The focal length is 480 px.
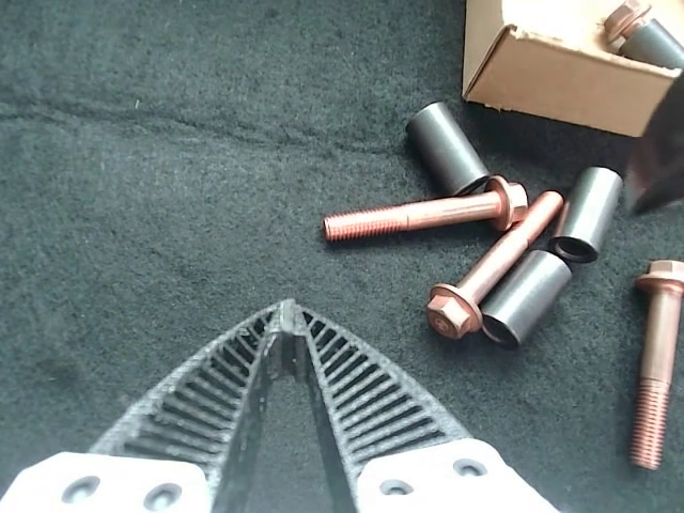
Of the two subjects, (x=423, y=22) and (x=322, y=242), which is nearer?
(x=322, y=242)

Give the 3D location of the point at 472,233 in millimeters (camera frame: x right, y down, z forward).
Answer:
(54, -6, 189)

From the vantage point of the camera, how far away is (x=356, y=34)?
0.211 m

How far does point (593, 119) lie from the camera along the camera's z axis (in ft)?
0.683

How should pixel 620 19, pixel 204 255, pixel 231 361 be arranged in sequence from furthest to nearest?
pixel 620 19
pixel 204 255
pixel 231 361

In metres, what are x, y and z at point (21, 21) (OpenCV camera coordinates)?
(-0.120, -0.088, 0.187)

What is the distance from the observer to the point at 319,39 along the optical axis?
0.679ft

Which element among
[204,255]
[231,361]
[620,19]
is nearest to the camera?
[231,361]

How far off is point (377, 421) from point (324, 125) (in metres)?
0.133

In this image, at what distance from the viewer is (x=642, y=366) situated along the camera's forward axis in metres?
0.178

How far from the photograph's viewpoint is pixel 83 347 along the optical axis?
0.154m

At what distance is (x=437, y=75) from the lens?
211mm

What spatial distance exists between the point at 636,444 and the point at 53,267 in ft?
0.679

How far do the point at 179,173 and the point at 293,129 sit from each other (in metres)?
0.047

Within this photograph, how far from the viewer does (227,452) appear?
0.082 metres

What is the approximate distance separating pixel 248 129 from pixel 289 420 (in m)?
0.107

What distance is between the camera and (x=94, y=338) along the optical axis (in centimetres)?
15.5

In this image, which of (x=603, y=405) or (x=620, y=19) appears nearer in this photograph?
(x=603, y=405)

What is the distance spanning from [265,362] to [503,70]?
0.480 ft

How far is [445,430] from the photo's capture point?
0.281 ft

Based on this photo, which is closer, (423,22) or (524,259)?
(524,259)

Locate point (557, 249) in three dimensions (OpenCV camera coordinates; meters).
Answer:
(0.087, 0.000, 0.188)

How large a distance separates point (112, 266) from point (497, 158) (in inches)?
6.02
